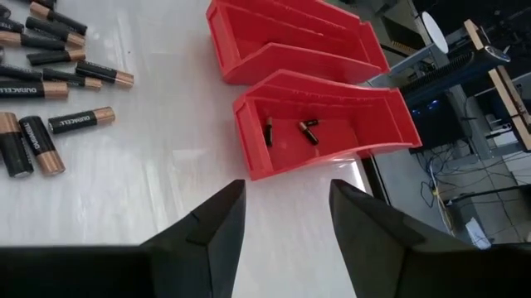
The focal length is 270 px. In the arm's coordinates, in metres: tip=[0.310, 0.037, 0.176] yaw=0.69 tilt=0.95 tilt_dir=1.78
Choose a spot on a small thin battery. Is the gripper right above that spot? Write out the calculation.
Small thin battery: pixel (70, 122)
Where the gripper would land: (166, 239)
Offset right in the image ≈ -0.098 m
Offset up in the image ≈ 0.084 m
Image right, in the arm's axes = (cos(yaw), sin(yaw)) = (cos(0.69), sin(0.69)) = (0.771, 0.637)
Image up, in the arm's axes = (-sin(yaw), cos(yaw)) = (-0.637, 0.771)
Move = offset right · image right + offset up · image up = -0.098 · (0.771, 0.637) + 0.084 · (-0.637, 0.771) = (-0.129, 0.002) m
Target = tip + move = (0.310, 0.037) + (-0.129, 0.002) = (0.181, 0.039) m
Distance to move = √((-0.129)² + 0.002²) = 0.129 m
Lined up (within 0.02 m)? 0.129 ≥ 0.02, so no
